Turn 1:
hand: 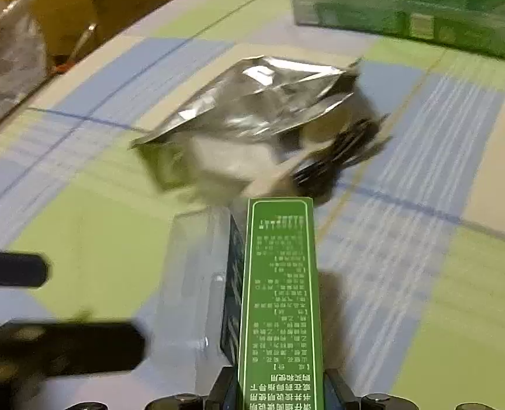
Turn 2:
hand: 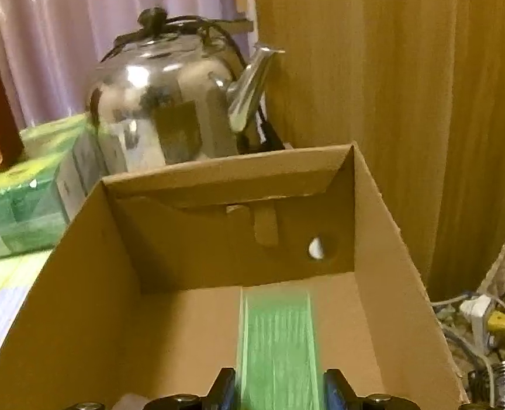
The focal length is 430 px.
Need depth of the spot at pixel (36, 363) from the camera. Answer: ~216 mm
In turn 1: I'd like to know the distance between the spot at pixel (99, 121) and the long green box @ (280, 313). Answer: ~343 mm
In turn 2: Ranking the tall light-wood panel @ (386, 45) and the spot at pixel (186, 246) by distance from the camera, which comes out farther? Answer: the tall light-wood panel @ (386, 45)
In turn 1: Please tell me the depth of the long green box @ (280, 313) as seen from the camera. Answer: ~127 mm
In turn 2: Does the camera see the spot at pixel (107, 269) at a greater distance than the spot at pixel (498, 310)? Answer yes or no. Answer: no
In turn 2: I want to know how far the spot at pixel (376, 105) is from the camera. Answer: ~649 mm
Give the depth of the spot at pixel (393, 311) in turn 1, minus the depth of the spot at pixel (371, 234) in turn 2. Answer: -84 mm
